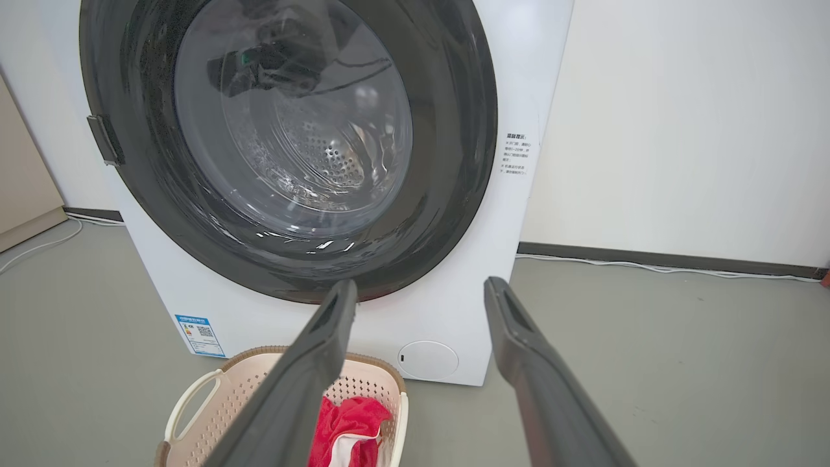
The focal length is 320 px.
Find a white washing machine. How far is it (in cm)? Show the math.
Location: (318, 127)
Edge pixels: (102, 154), (529, 193)
Size in pixels = √((529 − 102)² + (193 − 154)²) = 429 px
Real size ≈ 57.5 cm
Depth = focal length × real size / size in pixels = 320 × 57.5 / 429 = 42.9 cm
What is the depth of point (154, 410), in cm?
58.6
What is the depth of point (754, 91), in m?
0.754
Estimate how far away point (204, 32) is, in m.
0.369
